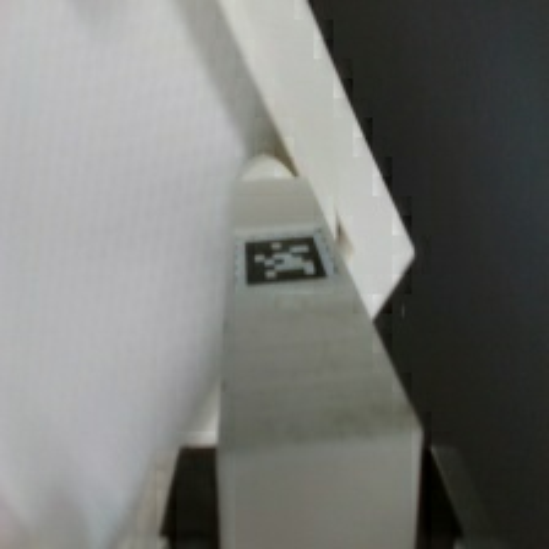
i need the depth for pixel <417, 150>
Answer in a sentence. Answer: The camera sees pixel <417, 150> at a depth of 0.196 metres.
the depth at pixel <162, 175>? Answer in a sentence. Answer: Pixel <162, 175> is at a depth of 0.184 metres.
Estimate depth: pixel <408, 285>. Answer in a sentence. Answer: From the lens, pixel <408, 285> is about 0.205 metres away.
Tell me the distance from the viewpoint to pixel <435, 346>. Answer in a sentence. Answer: The camera sees pixel <435, 346> at a depth of 0.211 metres.
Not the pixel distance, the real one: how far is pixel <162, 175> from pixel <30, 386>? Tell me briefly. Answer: Straight-line distance, pixel <162, 175> to pixel <30, 386>: 0.088 metres.
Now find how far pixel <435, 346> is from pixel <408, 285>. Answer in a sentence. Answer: Pixel <435, 346> lies at a distance from pixel <408, 285> of about 0.026 metres.
